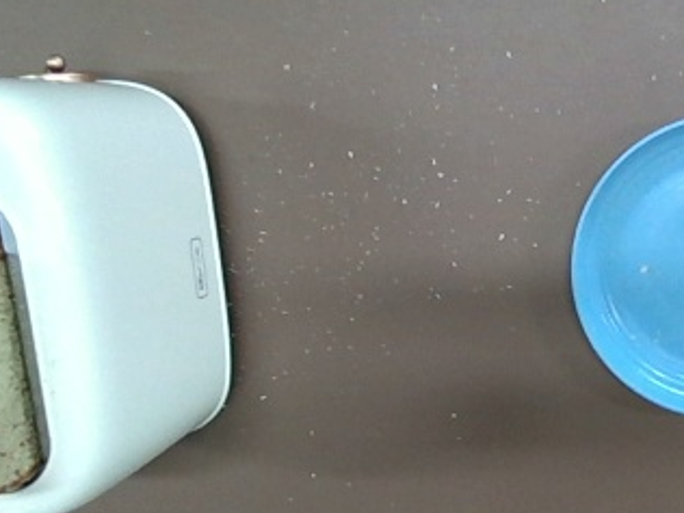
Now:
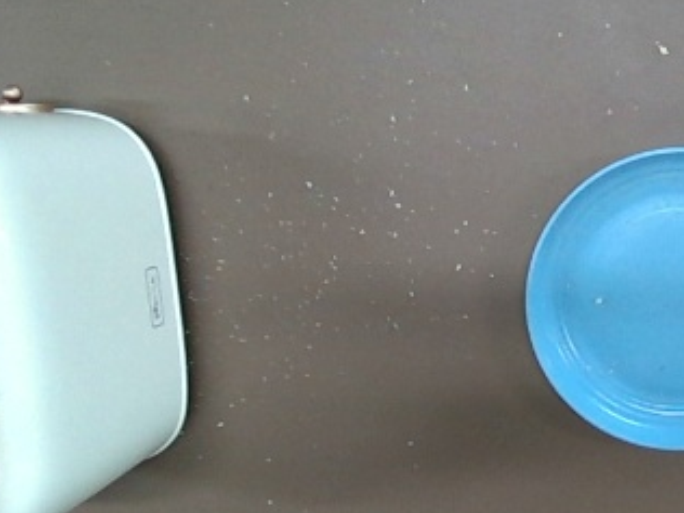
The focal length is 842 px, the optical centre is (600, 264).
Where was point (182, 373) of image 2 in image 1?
[226, 345]
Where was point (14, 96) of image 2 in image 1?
[57, 65]
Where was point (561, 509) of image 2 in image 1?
[606, 481]
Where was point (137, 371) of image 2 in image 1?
[184, 342]
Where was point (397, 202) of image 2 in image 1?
[439, 171]
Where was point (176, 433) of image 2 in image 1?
[220, 406]
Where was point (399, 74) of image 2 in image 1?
[441, 41]
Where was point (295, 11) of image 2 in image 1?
out of view
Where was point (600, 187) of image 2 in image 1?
[646, 153]
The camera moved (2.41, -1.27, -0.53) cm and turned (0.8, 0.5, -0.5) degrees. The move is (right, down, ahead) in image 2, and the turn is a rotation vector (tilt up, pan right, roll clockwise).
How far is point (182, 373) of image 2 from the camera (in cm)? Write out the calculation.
Same point in image 1: (226, 345)
Lens distortion: small
Without the rotation = (226, 345) rotated by (-0.8, -0.5, 0.5) degrees = (216, 354)
Shift in x = 216 - 182 = 34 px
Pixels from centre = 216 - 600 = -384 px
Depth = (focal length · move right - pixels from centre · move ahead) / shift = (842 · 2.41 - (-384) · (-0.53)) / 34 = (2029.22 - 203.52) / 34 = 1825.7 / 34 = 53.7 cm
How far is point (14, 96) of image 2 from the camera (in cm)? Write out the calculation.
Same point in image 1: (57, 65)
Lens distortion: too large to triangulate
Depth ≈ 48.8 cm
